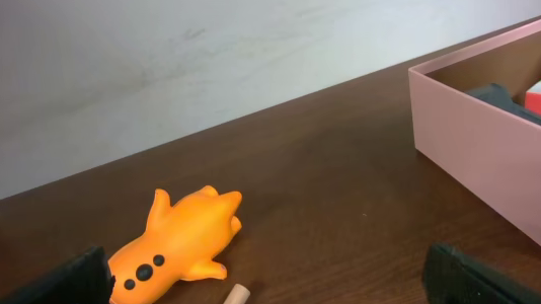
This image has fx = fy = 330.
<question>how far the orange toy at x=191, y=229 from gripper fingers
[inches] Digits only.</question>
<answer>9.1</answer>
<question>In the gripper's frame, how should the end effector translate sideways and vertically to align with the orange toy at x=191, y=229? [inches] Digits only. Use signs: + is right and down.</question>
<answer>[-2.9, 5.3]</answer>
